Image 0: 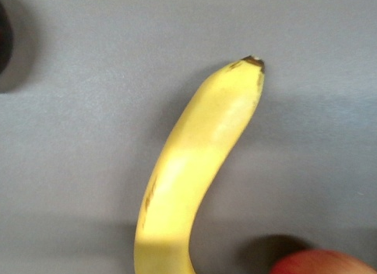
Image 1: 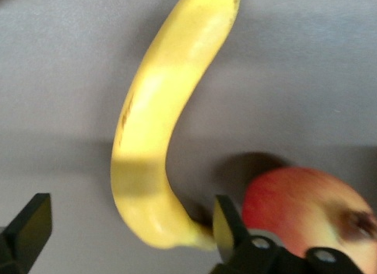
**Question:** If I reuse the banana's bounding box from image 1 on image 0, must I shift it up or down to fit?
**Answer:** down

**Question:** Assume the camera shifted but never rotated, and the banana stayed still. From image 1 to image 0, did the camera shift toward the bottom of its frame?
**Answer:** no

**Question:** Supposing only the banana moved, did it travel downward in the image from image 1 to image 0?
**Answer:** yes

